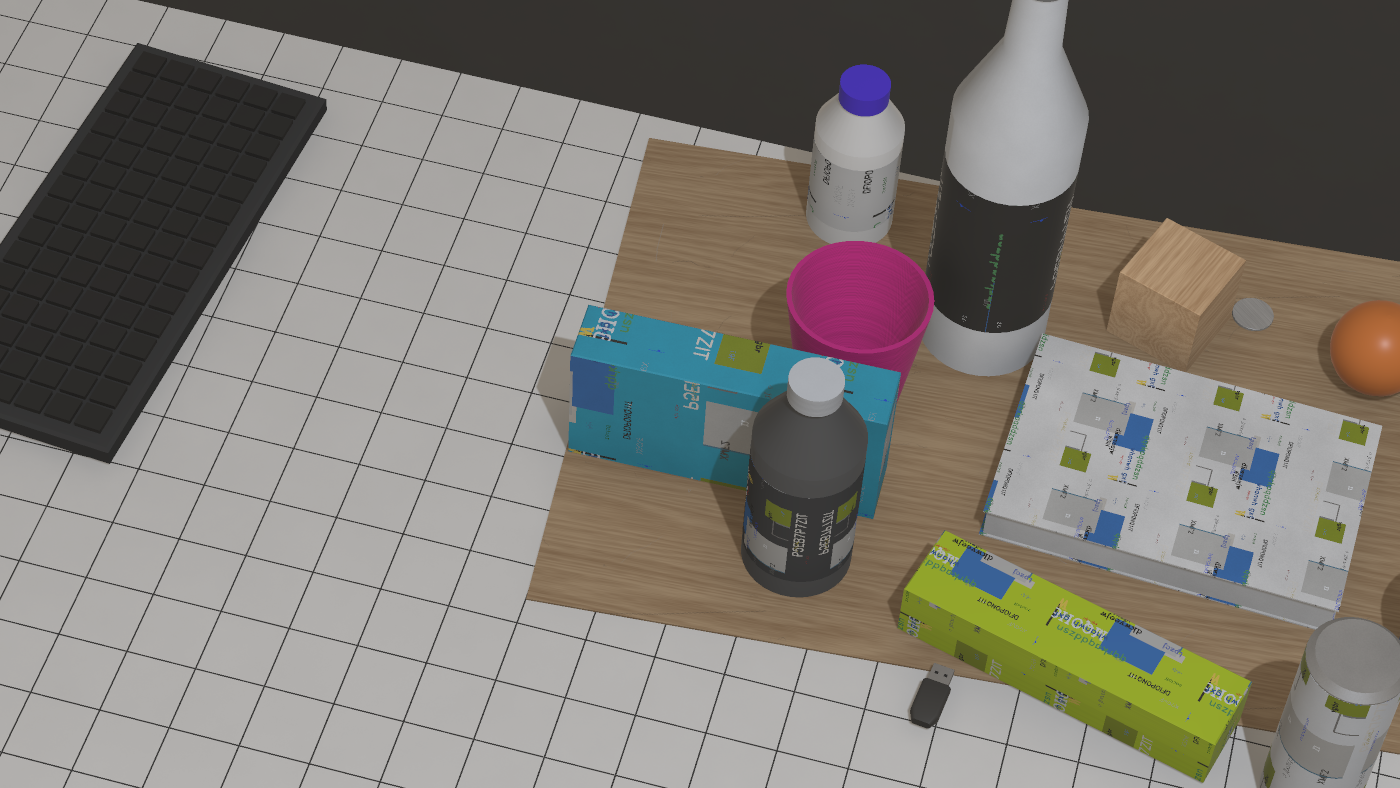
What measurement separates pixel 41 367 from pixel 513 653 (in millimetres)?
331

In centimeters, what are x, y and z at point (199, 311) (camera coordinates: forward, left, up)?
(184.1, 29.6, 4.9)

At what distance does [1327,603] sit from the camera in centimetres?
172.5

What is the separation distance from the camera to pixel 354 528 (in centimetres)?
175.6

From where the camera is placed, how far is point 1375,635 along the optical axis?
157.8 centimetres

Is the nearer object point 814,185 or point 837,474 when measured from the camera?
point 837,474

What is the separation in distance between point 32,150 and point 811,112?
691mm

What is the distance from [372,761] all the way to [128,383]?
11.29 inches

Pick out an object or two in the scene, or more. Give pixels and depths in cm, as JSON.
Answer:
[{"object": "bottle", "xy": [804, 484], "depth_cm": 165.8}]

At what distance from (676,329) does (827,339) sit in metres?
0.127

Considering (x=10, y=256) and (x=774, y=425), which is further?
(x=10, y=256)

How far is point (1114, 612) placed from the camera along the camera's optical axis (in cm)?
174.2

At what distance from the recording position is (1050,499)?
1762mm

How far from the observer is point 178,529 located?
1.750 metres

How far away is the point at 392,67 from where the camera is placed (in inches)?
78.11

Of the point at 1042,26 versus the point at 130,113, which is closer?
the point at 1042,26

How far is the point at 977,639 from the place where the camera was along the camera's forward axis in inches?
66.71

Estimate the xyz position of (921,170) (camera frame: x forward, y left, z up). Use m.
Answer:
(2.416, -0.172, 0.173)
